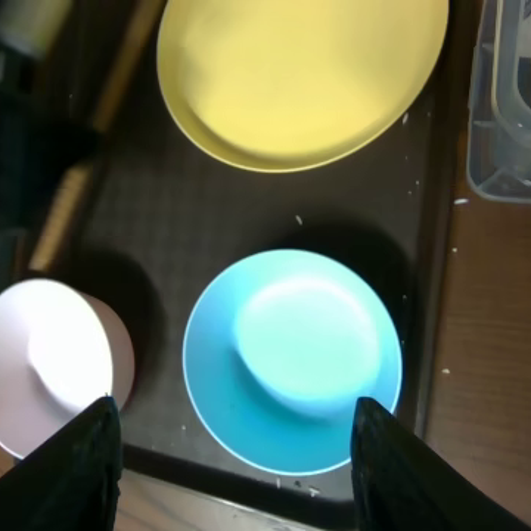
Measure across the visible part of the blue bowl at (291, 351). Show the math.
Actual size ≈ 12.4 cm
Edges: (220, 441), (359, 279)
Apparent size = sqrt((359 - 220)^2 + (441 - 279)^2) = 213 px
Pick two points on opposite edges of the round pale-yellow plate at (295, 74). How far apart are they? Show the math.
Actual size ≈ 16.9 cm
Edges: (161, 86), (422, 86)
Apparent size = 422 - 161 = 261 px
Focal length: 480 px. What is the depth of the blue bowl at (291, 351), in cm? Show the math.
Distance = focal length * actual size / apparent size = 480 * 12.4 / 213 = 27.9 cm
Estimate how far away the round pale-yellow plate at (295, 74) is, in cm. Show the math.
Distance = focal length * actual size / apparent size = 480 * 16.9 / 261 = 31.1 cm
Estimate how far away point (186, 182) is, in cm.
33.9
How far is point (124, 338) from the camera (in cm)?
33.0
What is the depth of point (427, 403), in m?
0.28
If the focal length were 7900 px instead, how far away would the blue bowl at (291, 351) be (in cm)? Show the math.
Distance = focal length * actual size / apparent size = 7900 * 12.4 / 213 = 459.9 cm
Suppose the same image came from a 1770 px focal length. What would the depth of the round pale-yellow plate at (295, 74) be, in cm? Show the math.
Distance = focal length * actual size / apparent size = 1770 * 16.9 / 261 = 114.6 cm
